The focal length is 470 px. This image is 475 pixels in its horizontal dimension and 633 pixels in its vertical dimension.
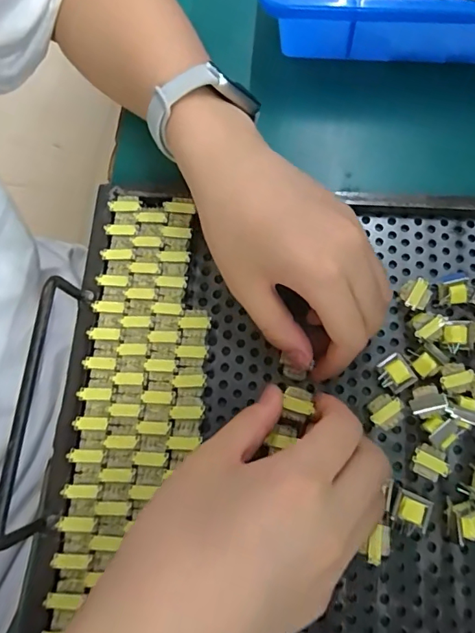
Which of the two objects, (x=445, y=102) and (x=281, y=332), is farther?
(x=445, y=102)

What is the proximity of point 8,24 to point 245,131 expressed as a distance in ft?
0.526

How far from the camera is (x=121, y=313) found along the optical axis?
0.292m

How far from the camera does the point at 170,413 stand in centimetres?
27.8

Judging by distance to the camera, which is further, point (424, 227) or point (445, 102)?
point (445, 102)

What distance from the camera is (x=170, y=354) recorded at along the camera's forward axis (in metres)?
0.284

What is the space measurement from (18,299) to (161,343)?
0.559 ft

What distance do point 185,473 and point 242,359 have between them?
0.095m

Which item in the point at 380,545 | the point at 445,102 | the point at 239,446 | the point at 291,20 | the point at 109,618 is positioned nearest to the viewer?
the point at 109,618

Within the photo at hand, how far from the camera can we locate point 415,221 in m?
0.297

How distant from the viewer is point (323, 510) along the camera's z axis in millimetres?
192

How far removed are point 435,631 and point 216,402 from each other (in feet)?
0.540

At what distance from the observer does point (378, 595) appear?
0.264 meters

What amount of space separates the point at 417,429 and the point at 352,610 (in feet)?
0.325

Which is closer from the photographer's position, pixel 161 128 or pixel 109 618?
pixel 109 618

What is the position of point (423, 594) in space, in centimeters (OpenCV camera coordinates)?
(10.0, 14.5, 26.1)

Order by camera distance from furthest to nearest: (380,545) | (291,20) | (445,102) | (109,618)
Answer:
(445,102) → (291,20) → (380,545) → (109,618)

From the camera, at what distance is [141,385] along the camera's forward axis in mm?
283

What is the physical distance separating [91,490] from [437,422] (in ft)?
0.626

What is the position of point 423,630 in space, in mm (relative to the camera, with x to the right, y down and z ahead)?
(98, 161, 259)

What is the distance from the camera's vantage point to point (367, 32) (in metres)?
0.281

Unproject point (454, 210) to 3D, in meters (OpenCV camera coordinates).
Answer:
(0.141, -0.069, 0.286)

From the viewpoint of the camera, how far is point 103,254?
29.9cm
